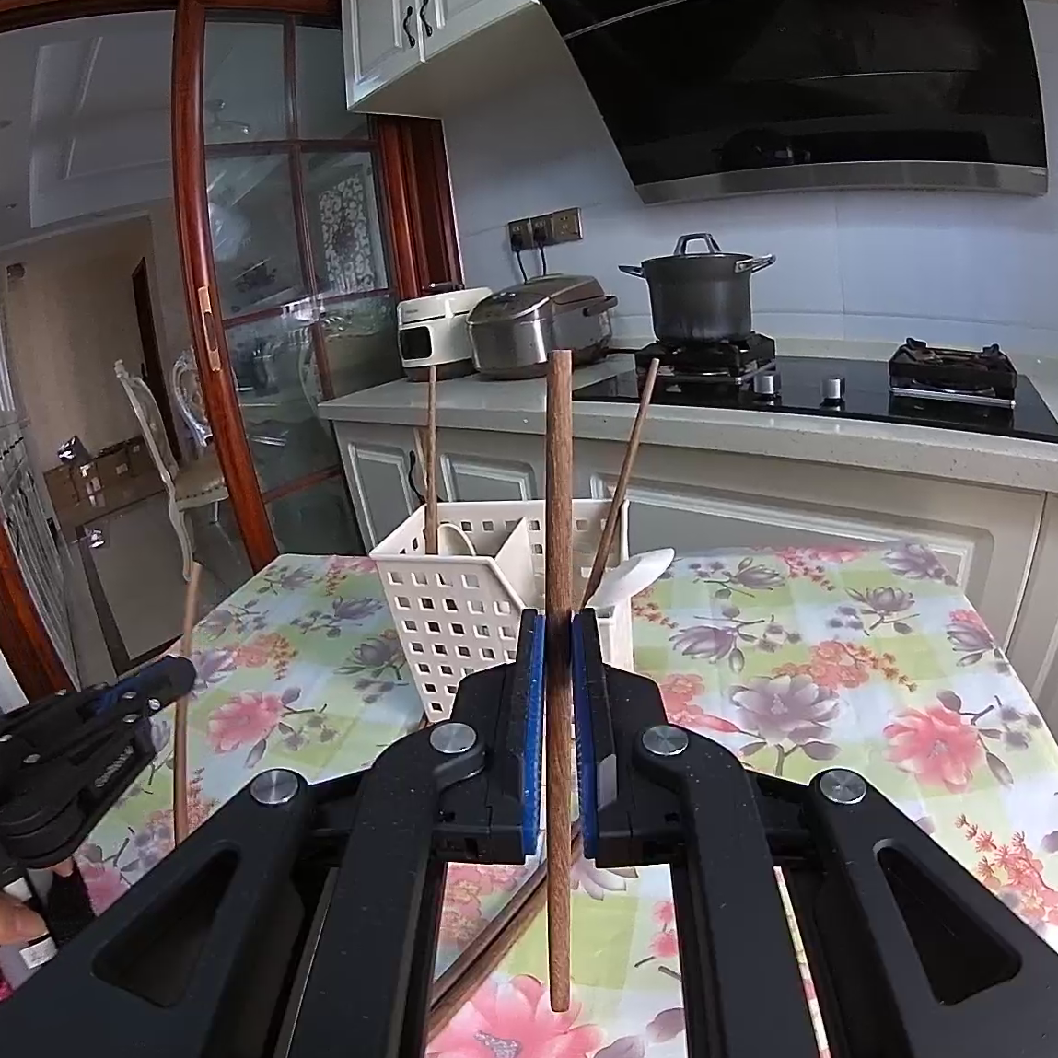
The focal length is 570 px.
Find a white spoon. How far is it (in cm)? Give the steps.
Position in the image: (636, 573)
Edge pixels: (587, 602), (674, 554)
Size in pixels = sqrt((674 - 587)**2 + (602 - 554)**2) = 99 px
Actual size ~ 6.0 cm
Distance from the camera = focal length * actual size / size in pixels = 570 * 6.0 / 99 = 34.5 cm
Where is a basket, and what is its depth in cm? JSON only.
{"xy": [458, 606], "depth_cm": 33.5}
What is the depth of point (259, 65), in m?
1.16
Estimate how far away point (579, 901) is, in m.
0.24
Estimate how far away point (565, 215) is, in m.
1.42
